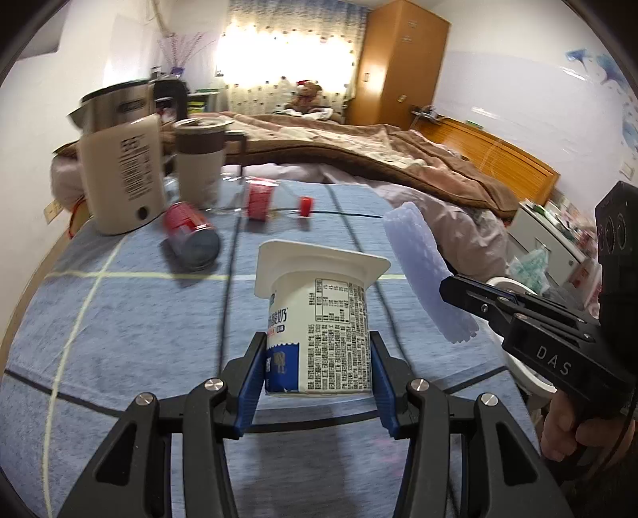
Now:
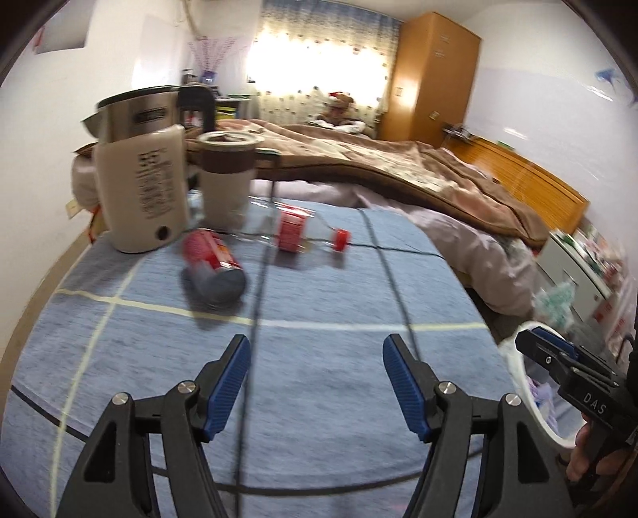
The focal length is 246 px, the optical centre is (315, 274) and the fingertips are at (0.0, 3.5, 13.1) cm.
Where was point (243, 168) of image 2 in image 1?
[214, 149]
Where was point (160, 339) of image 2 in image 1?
[144, 300]
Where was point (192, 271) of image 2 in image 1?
[171, 239]
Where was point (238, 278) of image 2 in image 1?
[213, 242]
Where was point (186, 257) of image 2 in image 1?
[165, 229]
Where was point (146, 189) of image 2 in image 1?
[127, 172]
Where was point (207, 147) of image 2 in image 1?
[181, 132]
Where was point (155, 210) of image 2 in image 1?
[135, 191]
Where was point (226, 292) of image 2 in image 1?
[202, 254]
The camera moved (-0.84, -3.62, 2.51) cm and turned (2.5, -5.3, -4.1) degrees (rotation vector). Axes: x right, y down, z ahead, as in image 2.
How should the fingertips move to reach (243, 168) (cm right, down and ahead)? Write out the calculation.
Match in image 1: (214, 149)
Lens distortion: too large to triangulate
Depth: about 29.0 cm
Right of the camera: about -9.4 cm
Down from the camera: about -13.8 cm
Offset = (right, down, depth) - fingertips = (-9.4, -13.8, 29.0) - (0.0, 3.5, 13.1) = (-9.4, -17.3, 15.9) cm
If I closed now, would that point be between the fingertips? no
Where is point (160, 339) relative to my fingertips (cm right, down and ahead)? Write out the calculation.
Match in image 1: (144, 300)
Lens distortion: too large to triangulate
Depth: about 18.7 cm
Right of the camera: about -14.2 cm
Down from the camera: about 5.9 cm
Offset = (right, down, depth) - fingertips = (-14.2, 5.9, 18.7) - (0.0, 3.5, 13.1) = (-14.2, 2.4, 5.6) cm
If I closed now, would that point be between the fingertips? no
